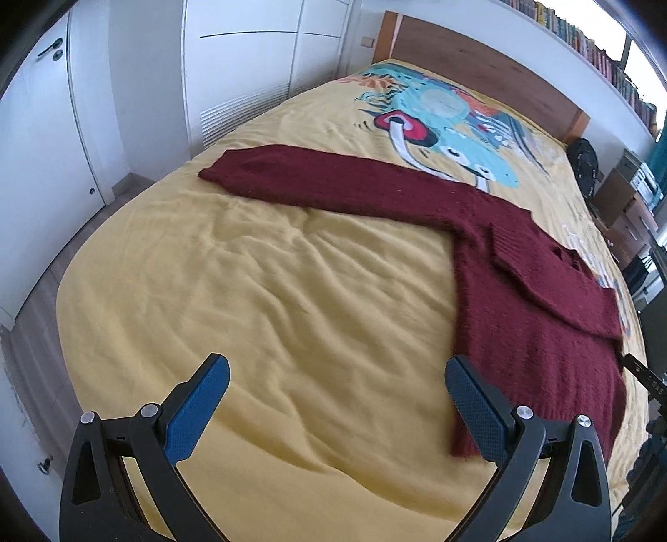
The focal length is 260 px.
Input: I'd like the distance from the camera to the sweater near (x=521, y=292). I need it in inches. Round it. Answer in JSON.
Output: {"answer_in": 11}
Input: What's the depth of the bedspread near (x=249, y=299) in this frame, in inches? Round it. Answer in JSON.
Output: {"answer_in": 10}
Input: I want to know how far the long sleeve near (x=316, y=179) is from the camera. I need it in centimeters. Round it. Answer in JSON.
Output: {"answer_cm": 35}
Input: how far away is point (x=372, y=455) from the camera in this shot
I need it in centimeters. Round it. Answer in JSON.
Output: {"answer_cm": 18}
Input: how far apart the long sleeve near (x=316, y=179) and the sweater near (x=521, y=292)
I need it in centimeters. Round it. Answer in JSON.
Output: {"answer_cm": 34}
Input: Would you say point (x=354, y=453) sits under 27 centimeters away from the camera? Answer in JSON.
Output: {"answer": true}
